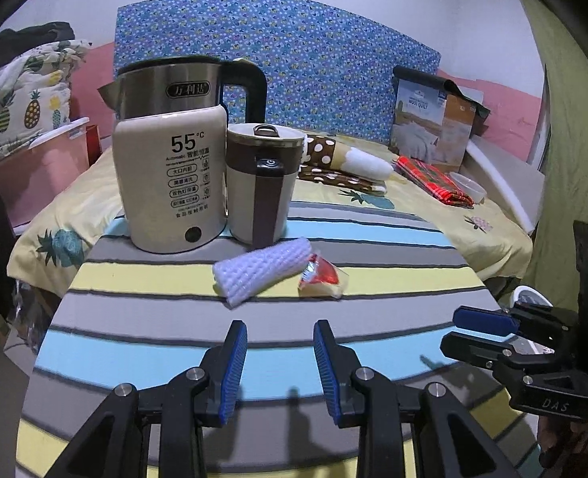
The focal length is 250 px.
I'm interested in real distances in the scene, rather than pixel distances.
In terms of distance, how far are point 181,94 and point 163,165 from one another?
7.3 centimetres

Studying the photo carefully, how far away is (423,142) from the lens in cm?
115.2

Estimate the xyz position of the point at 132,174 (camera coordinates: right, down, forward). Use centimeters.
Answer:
(-16.2, -7.0, 20.5)

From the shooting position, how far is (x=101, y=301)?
7.34 inches

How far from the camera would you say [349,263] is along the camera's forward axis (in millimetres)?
302

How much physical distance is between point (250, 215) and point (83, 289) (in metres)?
0.21

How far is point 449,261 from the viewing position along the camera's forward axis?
0.35m

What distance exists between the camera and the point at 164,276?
0.23 m

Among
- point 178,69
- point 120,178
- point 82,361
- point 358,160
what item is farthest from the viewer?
point 358,160

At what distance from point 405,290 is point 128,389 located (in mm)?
293

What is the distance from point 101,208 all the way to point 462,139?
5.315ft

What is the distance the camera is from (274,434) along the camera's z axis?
0.13 metres

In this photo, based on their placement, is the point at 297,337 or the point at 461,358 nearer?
the point at 461,358

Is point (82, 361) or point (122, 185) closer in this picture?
point (82, 361)

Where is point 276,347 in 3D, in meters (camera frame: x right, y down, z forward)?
(-0.014, 0.090, 0.192)

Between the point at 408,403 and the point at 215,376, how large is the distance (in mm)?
67

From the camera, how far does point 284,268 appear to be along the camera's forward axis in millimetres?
248

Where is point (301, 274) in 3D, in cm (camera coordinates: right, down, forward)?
(0.9, 3.9, 27.2)

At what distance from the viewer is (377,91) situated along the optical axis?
49.56 inches

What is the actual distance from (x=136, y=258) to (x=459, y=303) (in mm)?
416

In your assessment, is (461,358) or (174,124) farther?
(174,124)

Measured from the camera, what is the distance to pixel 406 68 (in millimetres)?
1056

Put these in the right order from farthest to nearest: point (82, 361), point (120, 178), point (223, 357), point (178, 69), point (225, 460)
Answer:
point (120, 178)
point (178, 69)
point (82, 361)
point (225, 460)
point (223, 357)
